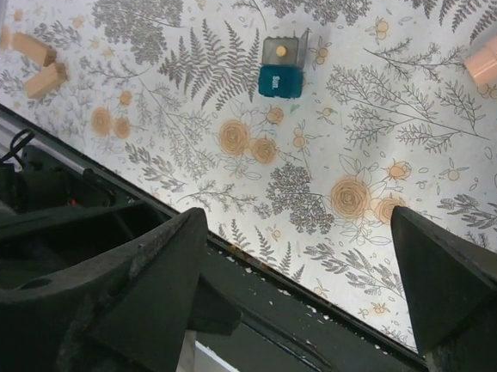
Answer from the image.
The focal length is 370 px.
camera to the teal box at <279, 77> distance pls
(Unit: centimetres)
about 36.2 cm
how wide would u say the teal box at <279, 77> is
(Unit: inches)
about 1.2 in
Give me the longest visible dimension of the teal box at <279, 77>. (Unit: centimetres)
about 4.4 cm
